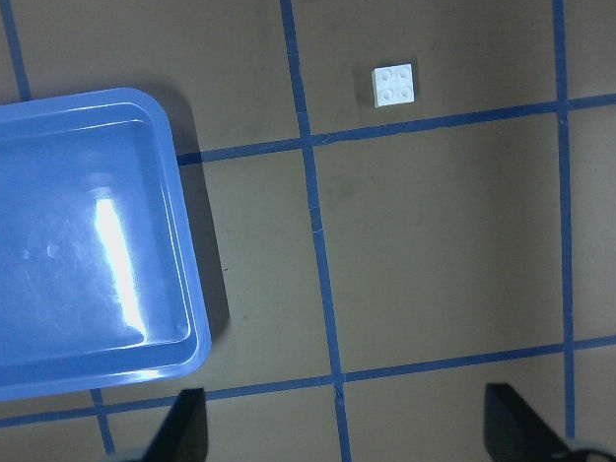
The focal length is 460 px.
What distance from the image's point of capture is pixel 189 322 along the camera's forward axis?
447 mm

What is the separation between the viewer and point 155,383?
1.532ft

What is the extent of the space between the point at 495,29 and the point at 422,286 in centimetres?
24.3

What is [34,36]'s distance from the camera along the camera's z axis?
40.1cm

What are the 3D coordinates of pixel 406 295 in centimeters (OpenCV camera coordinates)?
(9.7, 6.3, 45.1)

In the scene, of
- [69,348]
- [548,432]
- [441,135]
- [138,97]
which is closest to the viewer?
[548,432]

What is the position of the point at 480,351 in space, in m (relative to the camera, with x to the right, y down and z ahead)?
(0.174, 0.122, 0.463)

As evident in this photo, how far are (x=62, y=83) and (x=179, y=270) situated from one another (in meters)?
0.198

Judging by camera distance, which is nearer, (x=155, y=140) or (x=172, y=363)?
(x=155, y=140)

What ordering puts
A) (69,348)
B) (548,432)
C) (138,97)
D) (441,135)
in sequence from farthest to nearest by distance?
(69,348), (441,135), (138,97), (548,432)

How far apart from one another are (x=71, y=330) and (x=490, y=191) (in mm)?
428

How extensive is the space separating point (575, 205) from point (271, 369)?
1.103ft

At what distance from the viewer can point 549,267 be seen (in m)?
0.448

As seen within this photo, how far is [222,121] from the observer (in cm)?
41.6

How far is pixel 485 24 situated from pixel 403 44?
74mm

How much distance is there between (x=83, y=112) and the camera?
0.391m

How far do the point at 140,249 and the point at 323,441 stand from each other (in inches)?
10.75

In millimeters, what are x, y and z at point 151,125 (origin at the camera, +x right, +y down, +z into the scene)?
(-135, -91, 394)

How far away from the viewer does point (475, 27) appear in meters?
0.404

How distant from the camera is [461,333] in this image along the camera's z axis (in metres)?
0.459

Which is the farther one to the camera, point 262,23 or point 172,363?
point 172,363

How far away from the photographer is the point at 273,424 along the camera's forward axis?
1.563ft

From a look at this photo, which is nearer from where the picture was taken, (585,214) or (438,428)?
(585,214)
